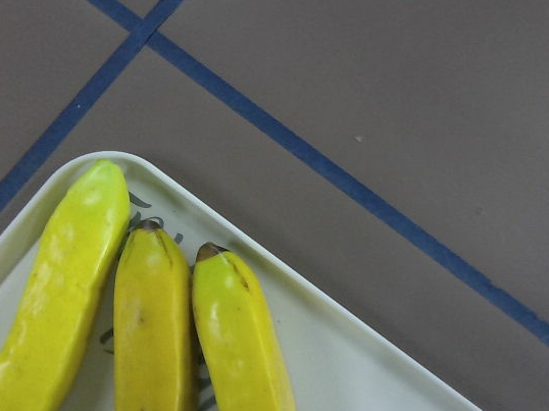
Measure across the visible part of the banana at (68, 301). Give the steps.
Real span ≈ 3.2 cm
Opposite edges: (26, 283), (95, 313)
Span in pixels = sqrt((95 - 26)^2 + (313 - 283)^2) = 75 px
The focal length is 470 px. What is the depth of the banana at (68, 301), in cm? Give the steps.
Depth = focal length * real span / span in pixels = 470 * 3.2 / 75 = 20.1 cm
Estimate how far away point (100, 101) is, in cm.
24.7
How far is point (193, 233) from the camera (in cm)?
24.2
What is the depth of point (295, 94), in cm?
25.9
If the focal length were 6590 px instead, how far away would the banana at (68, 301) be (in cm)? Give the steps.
Depth = focal length * real span / span in pixels = 6590 * 3.2 / 75 = 281.2 cm
